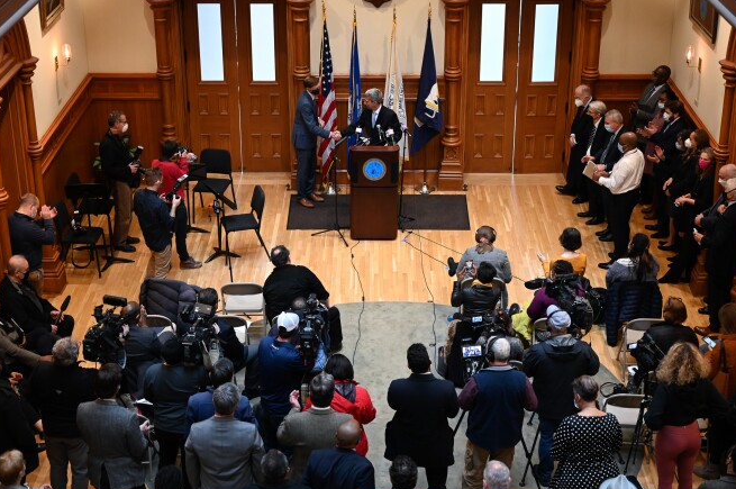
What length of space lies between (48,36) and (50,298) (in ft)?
9.68

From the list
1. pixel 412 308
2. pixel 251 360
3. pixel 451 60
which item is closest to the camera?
pixel 251 360

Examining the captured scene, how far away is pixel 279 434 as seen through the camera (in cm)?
675

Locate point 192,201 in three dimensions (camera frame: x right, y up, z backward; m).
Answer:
(-2.09, 0.51, -12.86)

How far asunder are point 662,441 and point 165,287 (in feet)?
14.1

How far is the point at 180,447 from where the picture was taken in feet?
25.0

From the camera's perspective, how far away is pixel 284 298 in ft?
29.1

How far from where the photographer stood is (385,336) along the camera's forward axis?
10304 mm

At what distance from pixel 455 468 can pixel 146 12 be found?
7.85m

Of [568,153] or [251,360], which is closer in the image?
[251,360]

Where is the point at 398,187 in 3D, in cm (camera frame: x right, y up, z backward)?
(39, 73, -1371)

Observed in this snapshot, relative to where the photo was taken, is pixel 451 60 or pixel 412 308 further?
pixel 451 60

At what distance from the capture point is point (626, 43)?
13.7 meters

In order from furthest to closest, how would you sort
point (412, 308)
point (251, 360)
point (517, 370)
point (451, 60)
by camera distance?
point (451, 60) → point (412, 308) → point (251, 360) → point (517, 370)

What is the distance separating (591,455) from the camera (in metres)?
6.46

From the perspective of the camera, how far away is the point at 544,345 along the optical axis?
7579mm

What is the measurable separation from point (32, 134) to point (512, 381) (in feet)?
20.3

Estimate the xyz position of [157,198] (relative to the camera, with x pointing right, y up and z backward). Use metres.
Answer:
(-2.09, 0.46, -10.75)

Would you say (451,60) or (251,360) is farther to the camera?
(451,60)

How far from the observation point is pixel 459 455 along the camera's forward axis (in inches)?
335

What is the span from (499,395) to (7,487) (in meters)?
3.11

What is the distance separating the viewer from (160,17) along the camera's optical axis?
44.4 feet

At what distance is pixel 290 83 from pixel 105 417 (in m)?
7.74
